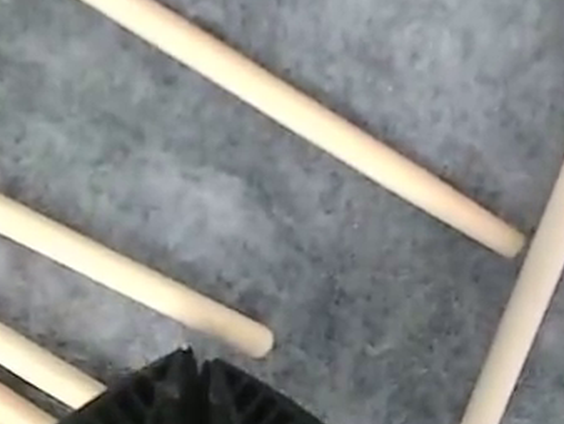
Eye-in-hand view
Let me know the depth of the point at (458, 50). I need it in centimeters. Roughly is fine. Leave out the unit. 13
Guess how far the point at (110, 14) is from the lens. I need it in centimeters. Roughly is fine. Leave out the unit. 13
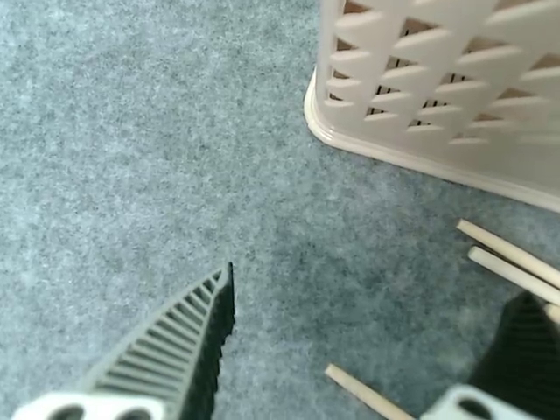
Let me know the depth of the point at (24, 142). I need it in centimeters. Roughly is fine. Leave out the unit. 17
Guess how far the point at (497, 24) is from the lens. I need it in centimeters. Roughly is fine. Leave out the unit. 8
